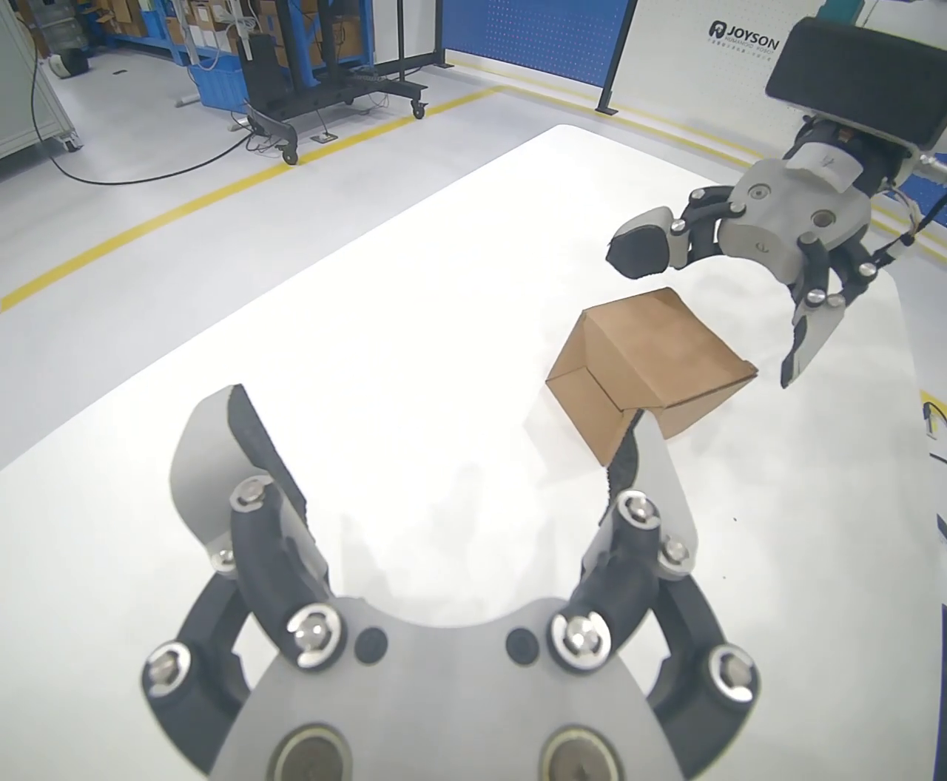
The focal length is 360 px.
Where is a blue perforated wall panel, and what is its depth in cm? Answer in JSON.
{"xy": [533, 30], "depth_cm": 242.8}
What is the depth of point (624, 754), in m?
0.04
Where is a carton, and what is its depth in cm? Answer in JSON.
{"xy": [651, 356], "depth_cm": 20.7}
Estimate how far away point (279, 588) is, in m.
0.07
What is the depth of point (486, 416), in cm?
26.6
